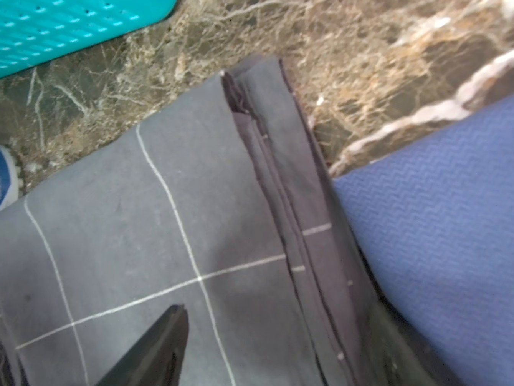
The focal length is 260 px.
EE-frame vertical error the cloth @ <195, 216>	25 mm up
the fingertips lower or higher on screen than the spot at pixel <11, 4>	lower
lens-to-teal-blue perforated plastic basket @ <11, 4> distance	100 mm
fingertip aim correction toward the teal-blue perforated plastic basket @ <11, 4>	104 mm left / 98 mm up
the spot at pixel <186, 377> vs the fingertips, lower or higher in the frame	lower
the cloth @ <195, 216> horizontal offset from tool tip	34 mm left
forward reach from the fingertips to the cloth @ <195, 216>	25 mm
